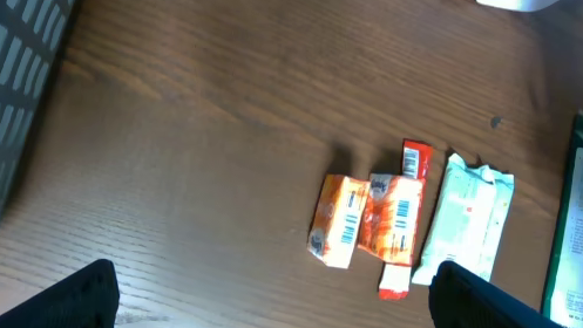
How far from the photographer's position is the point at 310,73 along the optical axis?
0.363 meters

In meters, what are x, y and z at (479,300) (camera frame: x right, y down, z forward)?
(0.037, 0.027, 0.078)

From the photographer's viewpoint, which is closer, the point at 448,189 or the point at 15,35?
the point at 15,35

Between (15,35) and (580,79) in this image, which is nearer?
(15,35)

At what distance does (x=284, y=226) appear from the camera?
0.359m

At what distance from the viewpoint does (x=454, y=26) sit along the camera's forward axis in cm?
40.5

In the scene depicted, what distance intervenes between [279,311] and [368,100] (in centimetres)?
21.9

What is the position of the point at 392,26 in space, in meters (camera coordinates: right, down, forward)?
(0.102, -0.140, 0.386)

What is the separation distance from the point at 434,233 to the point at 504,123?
5.89 inches

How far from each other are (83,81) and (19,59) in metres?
0.109

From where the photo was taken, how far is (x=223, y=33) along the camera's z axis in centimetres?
34.0

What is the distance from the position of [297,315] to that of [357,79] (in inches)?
9.22

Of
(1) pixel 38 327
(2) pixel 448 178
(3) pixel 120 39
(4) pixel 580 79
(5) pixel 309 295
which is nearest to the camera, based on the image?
(1) pixel 38 327

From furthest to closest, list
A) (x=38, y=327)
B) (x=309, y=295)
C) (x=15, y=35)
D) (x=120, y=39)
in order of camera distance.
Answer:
(x=309, y=295)
(x=120, y=39)
(x=15, y=35)
(x=38, y=327)

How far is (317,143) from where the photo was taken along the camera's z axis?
1.201 ft

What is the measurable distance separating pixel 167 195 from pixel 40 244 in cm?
10.8

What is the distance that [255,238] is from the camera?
0.352 meters

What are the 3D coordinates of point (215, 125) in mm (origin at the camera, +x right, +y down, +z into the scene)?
(-69, -34, 340)

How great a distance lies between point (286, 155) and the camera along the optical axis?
35.8 centimetres

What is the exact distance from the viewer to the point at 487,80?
417mm

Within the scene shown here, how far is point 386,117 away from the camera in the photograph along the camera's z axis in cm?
38.5

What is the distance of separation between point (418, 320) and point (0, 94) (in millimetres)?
402

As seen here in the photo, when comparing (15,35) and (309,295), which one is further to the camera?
(309,295)
